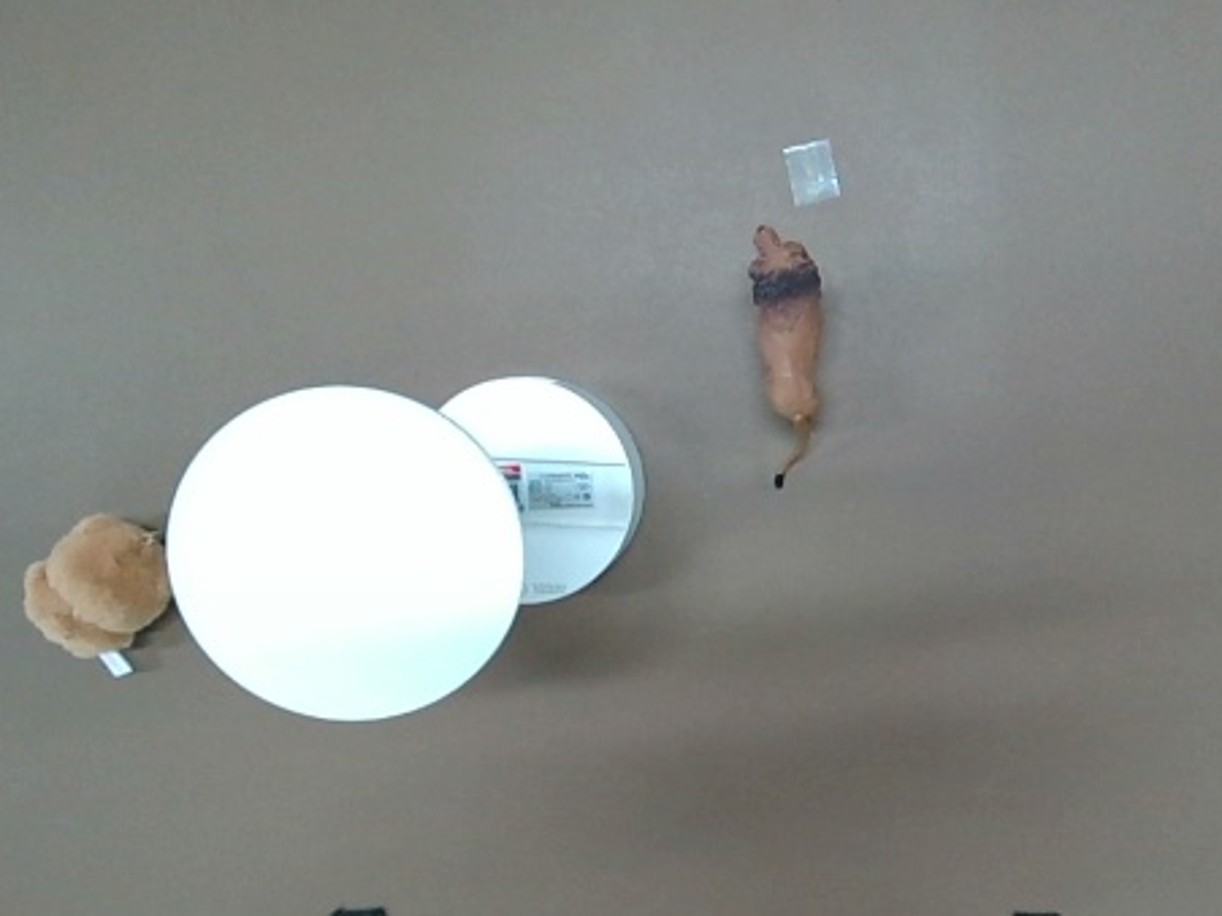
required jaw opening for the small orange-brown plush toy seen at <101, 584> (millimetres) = 76
